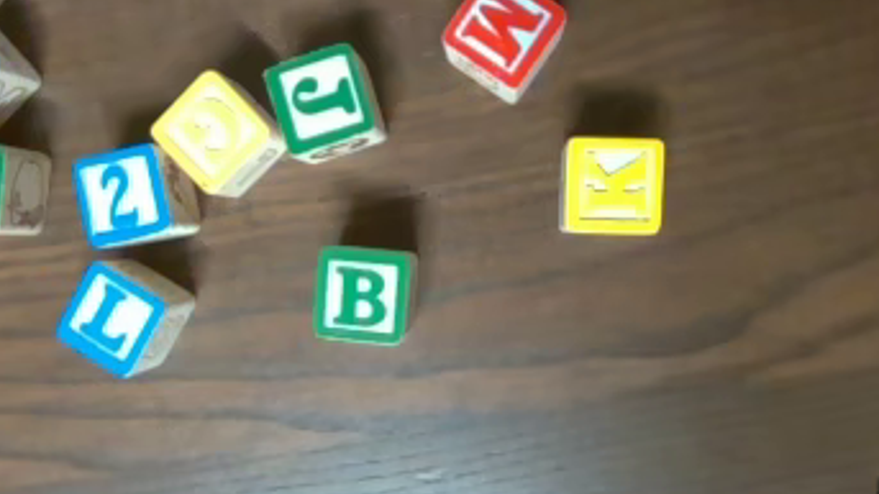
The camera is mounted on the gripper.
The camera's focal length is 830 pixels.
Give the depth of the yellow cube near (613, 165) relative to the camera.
~10.4in.
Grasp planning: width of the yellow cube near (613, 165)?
~1.2in.
